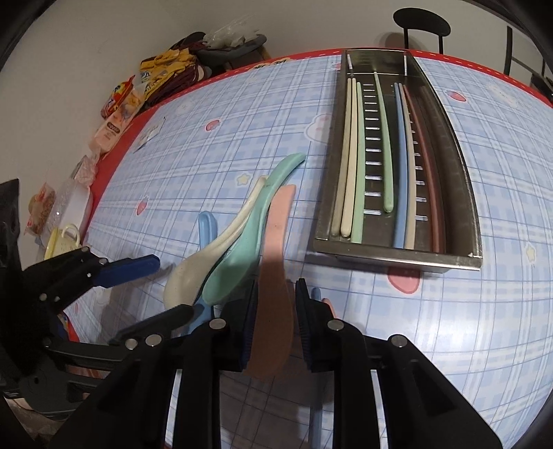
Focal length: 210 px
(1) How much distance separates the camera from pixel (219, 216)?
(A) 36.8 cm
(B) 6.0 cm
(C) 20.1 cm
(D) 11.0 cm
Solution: C
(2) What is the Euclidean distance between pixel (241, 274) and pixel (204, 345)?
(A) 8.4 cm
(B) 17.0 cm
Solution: A
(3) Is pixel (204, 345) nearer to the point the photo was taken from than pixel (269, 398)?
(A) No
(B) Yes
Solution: B
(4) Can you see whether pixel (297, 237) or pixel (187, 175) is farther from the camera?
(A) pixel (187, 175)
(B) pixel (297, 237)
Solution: A
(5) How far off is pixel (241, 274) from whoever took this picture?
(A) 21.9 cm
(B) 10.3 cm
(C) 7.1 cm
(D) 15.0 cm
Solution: D
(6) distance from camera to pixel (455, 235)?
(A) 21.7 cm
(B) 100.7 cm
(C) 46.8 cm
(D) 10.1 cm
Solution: D
